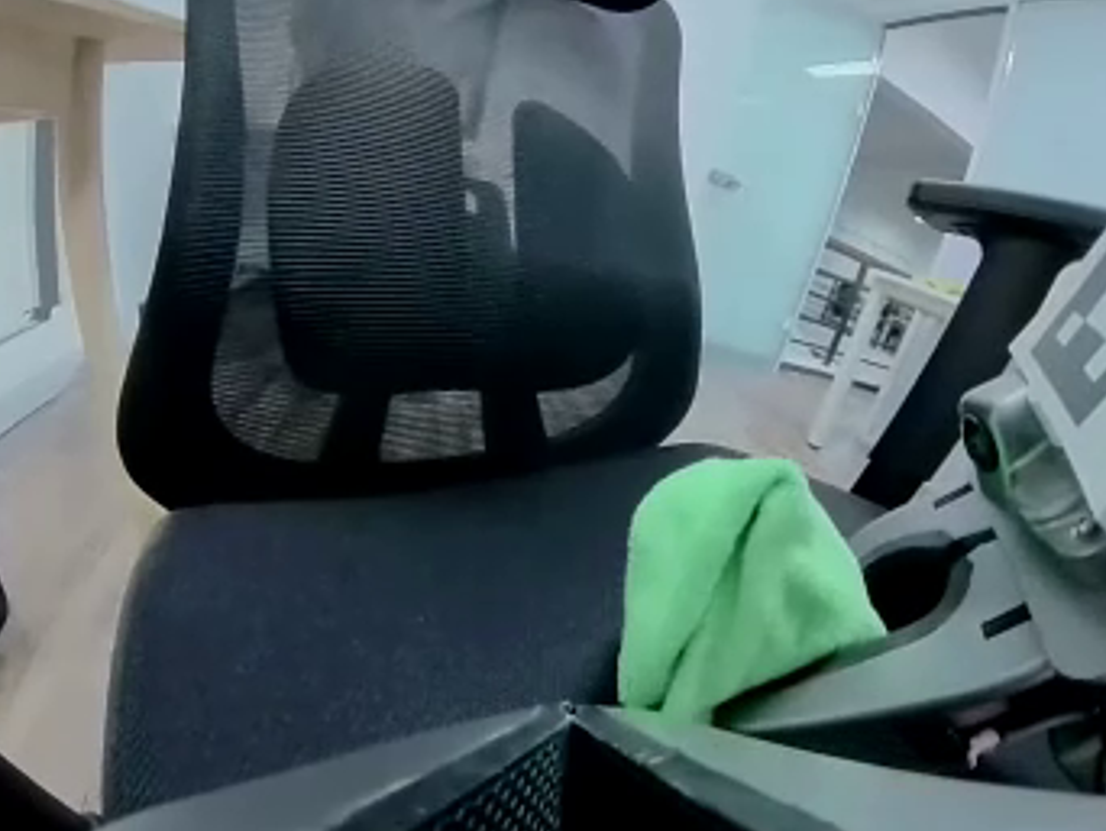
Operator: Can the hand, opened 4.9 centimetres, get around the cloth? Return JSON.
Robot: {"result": false}
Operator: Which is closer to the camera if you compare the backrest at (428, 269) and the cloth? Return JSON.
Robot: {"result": "cloth"}
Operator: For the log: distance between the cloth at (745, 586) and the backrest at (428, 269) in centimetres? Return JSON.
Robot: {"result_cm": 29}
